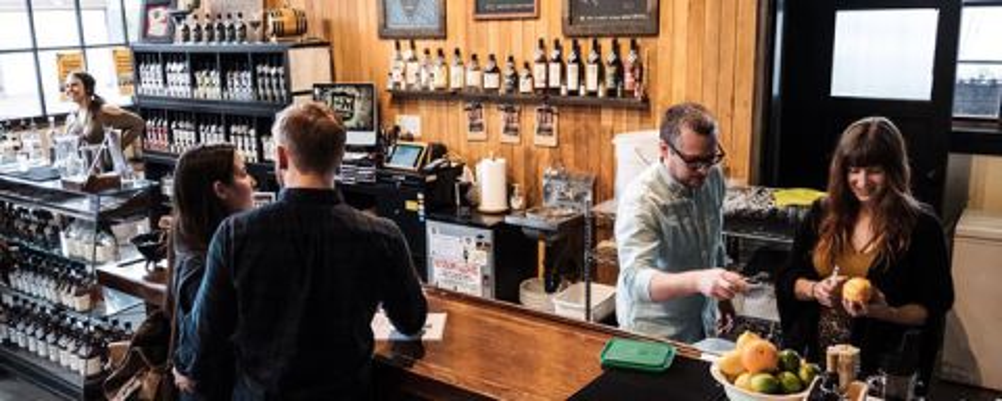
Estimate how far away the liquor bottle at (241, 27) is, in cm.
600.0
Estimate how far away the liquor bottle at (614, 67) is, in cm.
455.5
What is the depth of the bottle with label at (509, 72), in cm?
494.1
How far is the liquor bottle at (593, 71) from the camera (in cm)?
460.5
